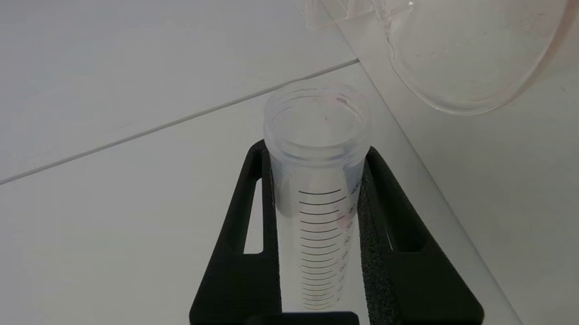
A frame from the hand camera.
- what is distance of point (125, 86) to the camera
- ~400 mm
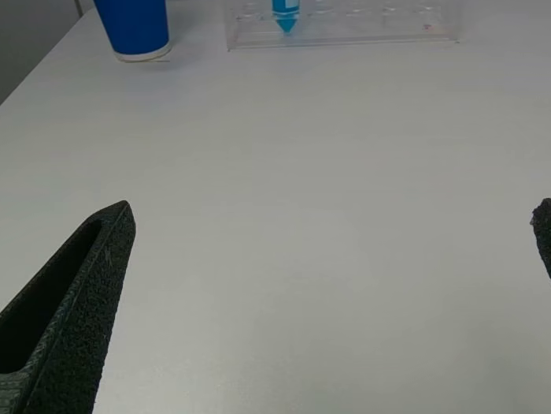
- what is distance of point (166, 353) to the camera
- ~252 mm
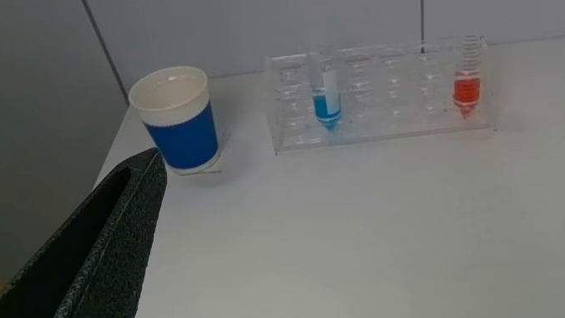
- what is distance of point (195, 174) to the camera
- ~585 mm
